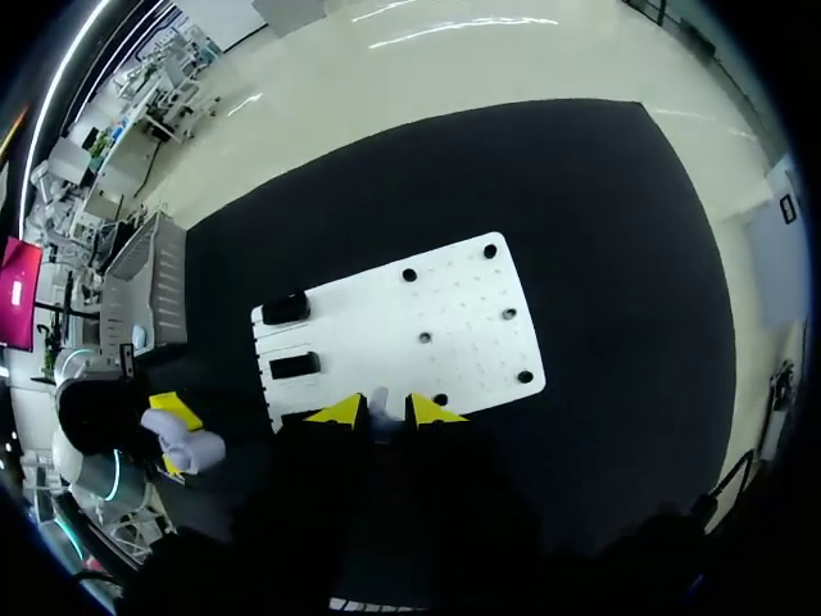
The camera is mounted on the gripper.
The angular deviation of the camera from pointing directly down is 13 degrees.
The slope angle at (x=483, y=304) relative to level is 0 degrees.
